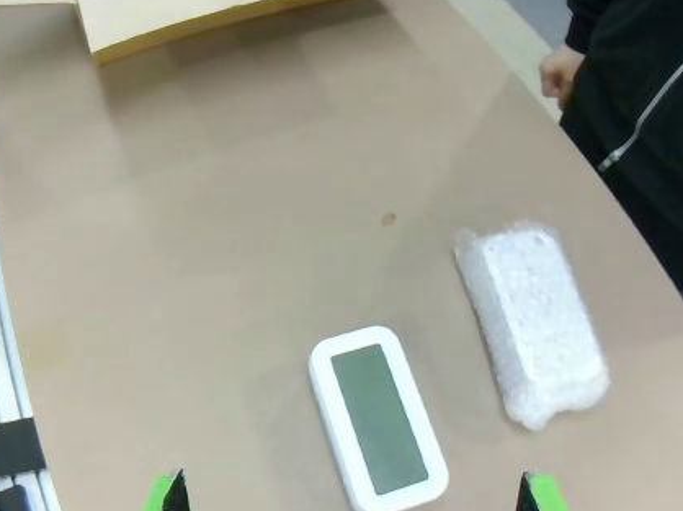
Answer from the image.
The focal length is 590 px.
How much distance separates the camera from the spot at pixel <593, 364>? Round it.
44 centimetres
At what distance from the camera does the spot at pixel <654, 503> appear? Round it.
43 centimetres
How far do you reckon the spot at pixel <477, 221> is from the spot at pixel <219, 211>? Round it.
24 centimetres
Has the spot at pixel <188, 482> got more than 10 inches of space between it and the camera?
yes
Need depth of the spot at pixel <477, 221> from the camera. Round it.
56 centimetres
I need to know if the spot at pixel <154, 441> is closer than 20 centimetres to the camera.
no
